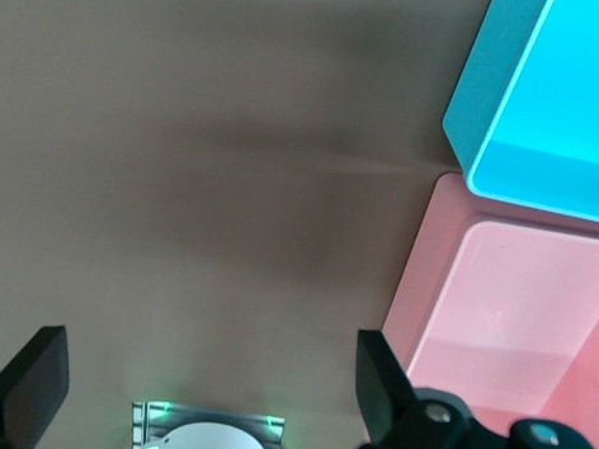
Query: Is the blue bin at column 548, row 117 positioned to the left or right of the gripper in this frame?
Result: right
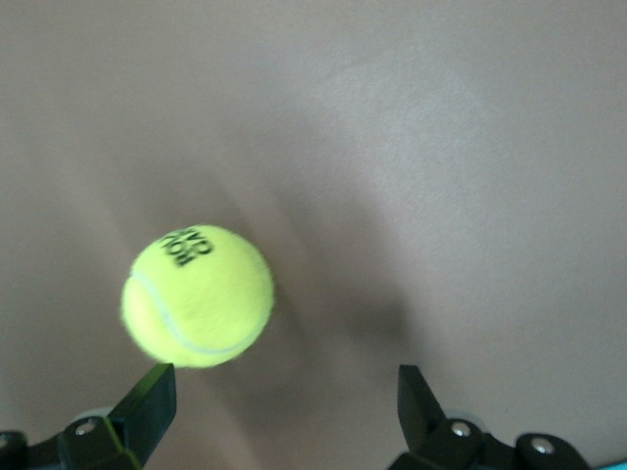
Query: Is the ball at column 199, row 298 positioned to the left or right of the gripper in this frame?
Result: left
